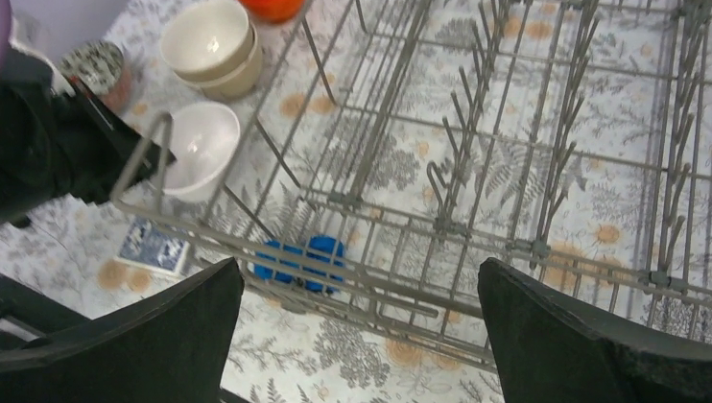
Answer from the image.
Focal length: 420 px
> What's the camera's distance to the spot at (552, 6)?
20.9 inches
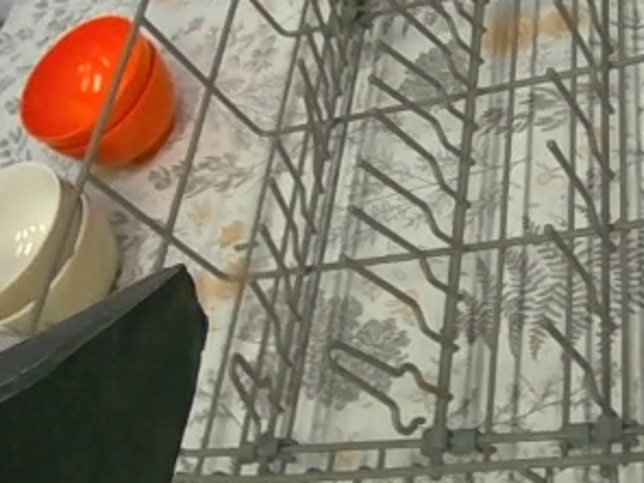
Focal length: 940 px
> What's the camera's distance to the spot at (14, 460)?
3.8 inches
